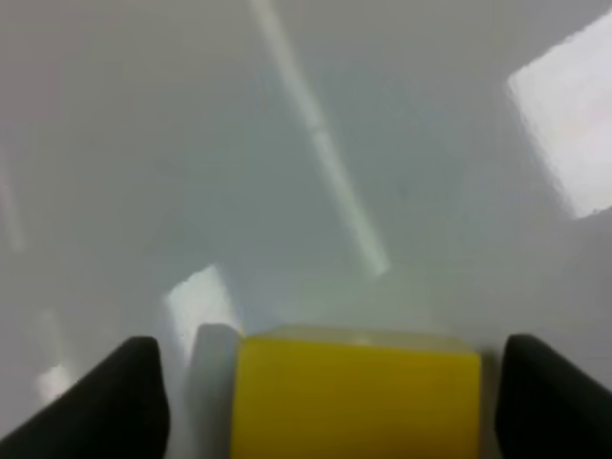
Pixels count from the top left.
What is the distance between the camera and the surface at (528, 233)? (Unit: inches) It's about 5.3 inches away.
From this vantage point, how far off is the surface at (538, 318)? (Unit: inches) I'd estimate 5.2 inches.
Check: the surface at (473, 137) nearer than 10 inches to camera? yes
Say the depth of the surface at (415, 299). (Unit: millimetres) Somewhere near 136 millimetres.
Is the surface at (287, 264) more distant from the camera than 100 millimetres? yes
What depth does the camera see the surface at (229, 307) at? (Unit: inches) Maybe 5.5 inches.
